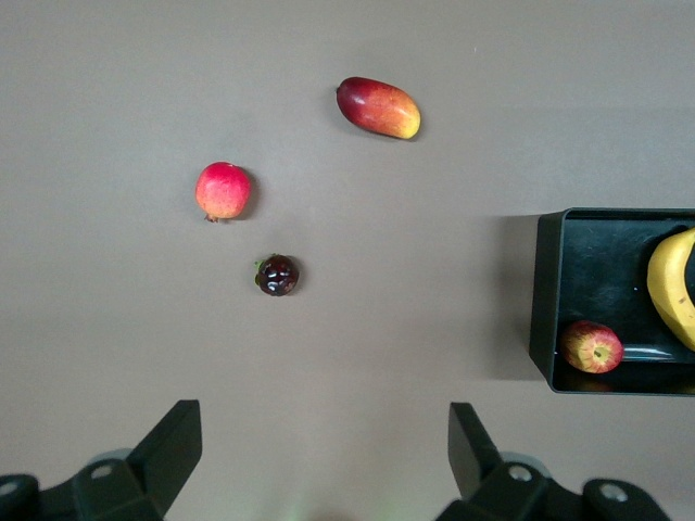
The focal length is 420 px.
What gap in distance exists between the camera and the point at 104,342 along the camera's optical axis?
2.234 feet

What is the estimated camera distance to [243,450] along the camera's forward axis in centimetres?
69.3

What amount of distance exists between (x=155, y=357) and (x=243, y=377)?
148mm

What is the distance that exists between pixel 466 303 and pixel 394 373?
157 millimetres

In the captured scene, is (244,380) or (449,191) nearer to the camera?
(449,191)

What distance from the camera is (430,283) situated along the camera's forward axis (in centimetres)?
63.9

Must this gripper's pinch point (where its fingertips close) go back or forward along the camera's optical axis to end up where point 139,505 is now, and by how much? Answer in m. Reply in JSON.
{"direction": "back", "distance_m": 0.080}

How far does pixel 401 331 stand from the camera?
25.66 inches

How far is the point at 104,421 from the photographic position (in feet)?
2.30

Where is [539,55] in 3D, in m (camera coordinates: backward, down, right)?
(-0.587, -0.295, 0.265)

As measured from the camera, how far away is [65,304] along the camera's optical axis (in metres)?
0.68

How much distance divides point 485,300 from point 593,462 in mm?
318

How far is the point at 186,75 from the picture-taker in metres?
0.62

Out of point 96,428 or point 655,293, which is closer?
point 655,293

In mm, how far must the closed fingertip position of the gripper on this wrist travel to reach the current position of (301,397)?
537

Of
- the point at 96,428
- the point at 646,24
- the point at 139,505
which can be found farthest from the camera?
the point at 96,428

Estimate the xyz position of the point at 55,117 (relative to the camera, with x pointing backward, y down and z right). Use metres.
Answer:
(-0.637, -0.225, -0.451)

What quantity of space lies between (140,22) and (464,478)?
0.73 meters

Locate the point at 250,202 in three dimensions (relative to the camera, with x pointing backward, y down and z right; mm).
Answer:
(-638, -95, -153)

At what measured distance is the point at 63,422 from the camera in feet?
2.31

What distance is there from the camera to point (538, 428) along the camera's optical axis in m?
0.66

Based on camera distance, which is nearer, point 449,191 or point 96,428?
point 449,191

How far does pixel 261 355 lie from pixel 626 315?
562mm

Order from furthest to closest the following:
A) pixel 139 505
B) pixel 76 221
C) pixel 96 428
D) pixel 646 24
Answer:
1. pixel 96 428
2. pixel 76 221
3. pixel 646 24
4. pixel 139 505

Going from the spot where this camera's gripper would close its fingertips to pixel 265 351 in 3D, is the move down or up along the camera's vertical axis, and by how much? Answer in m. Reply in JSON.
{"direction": "down", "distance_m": 0.074}

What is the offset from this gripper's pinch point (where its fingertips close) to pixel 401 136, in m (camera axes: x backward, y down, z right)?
(-0.420, -0.241, 0.080)

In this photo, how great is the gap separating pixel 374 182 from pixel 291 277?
0.18m
